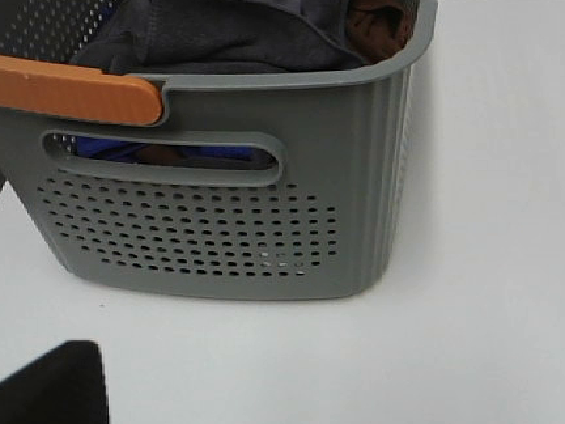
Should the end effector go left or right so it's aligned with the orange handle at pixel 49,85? left
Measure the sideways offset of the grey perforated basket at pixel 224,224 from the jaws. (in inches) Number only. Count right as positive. -2.9
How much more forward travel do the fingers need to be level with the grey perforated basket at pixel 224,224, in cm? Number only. 24.0
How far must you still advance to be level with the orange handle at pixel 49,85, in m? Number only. 0.187
